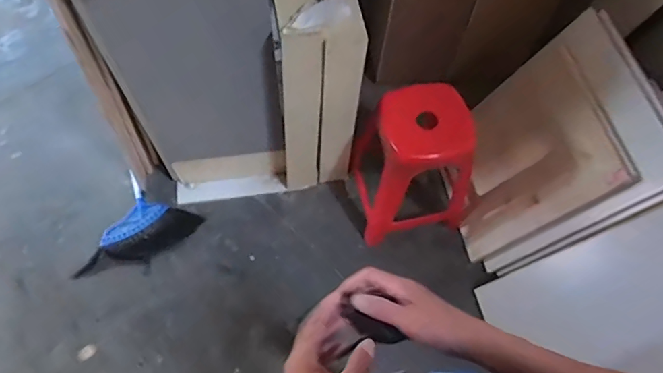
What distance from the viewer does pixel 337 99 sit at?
4.120ft

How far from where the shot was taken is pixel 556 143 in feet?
4.239

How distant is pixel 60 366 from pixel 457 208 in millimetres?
1343

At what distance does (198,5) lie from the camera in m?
1.069

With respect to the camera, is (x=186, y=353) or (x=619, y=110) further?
(x=186, y=353)

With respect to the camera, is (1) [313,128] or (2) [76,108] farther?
(2) [76,108]

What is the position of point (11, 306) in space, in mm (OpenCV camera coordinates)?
(-998, 374, 1417)

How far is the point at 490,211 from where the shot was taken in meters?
1.505

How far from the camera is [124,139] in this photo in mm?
1435

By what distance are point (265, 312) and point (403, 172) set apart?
62.0 cm

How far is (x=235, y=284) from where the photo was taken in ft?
4.788

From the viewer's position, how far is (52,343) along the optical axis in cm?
139.6

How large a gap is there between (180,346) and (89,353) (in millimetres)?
277

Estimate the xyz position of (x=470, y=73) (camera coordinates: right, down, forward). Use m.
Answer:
(0.520, -0.422, 1.783)

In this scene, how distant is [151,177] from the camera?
160.5cm

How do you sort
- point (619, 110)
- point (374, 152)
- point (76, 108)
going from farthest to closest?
point (76, 108), point (374, 152), point (619, 110)

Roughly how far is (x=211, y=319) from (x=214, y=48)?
2.616 feet

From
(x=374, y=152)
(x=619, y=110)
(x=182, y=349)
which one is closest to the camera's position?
(x=619, y=110)

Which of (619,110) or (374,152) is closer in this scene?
(619,110)

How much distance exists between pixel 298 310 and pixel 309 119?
0.604 m

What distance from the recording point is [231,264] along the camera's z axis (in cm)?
152.2

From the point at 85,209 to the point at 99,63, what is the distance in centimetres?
68.9

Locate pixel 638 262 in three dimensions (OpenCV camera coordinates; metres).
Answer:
(0.828, 0.207, 1.273)
